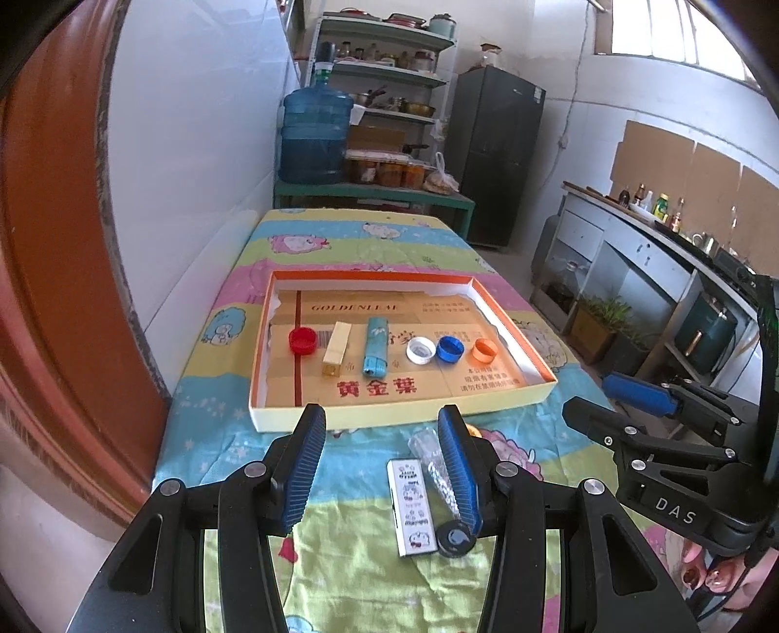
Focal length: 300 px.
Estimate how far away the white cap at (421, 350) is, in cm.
34.1
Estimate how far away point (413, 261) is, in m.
0.548
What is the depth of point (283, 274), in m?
0.382
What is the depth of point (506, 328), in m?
0.374
